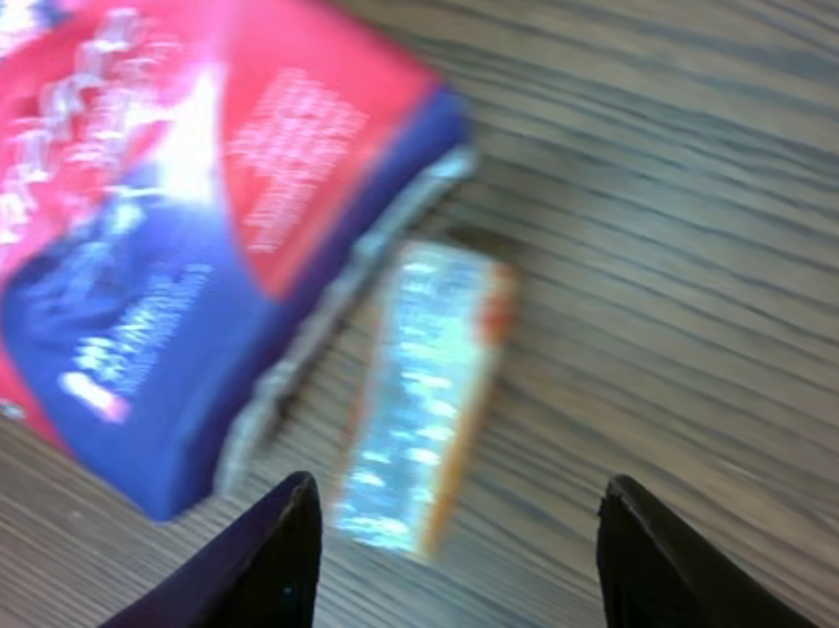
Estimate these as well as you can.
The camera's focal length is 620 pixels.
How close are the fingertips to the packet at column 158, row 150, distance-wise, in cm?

10.1 cm

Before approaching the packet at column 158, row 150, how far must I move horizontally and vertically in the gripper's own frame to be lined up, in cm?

left by 6.6 cm; up by 4.1 cm

